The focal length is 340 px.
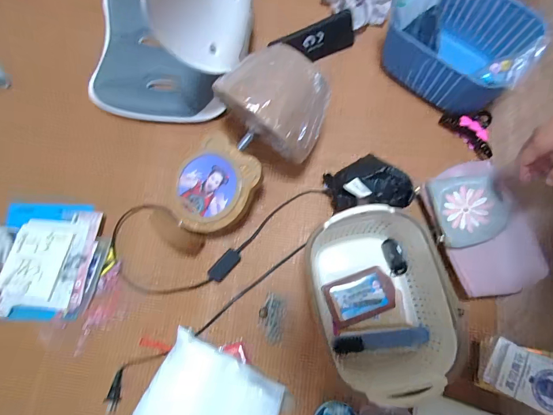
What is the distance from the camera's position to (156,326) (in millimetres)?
548

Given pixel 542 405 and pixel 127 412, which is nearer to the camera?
pixel 542 405

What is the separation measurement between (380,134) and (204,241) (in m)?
0.380

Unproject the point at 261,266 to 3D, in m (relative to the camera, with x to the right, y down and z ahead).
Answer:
(-0.026, 0.100, 0.569)

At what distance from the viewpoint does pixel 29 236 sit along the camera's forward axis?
1.838 feet

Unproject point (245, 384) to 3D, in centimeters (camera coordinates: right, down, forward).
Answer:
(-4.6, 26.7, 51.0)

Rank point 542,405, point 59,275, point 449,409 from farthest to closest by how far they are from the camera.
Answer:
point 59,275, point 449,409, point 542,405

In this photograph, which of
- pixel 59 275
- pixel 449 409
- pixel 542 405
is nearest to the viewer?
pixel 542 405

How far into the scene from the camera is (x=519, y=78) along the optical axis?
47.1 cm

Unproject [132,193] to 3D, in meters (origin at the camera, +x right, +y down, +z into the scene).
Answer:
(-0.257, -0.024, 0.604)

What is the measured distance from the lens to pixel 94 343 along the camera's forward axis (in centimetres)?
55.0

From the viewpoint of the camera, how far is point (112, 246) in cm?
58.8

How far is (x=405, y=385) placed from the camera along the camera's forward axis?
42.8 cm

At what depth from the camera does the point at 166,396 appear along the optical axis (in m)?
0.484

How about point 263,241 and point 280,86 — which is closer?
point 280,86

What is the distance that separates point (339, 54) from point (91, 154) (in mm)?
510

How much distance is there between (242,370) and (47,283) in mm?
343

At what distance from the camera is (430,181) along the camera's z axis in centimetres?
56.4

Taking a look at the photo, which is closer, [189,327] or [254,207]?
[189,327]

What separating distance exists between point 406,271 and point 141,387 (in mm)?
450

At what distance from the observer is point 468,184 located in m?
0.530

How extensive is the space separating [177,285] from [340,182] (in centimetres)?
32.0

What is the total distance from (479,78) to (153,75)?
22.46 inches
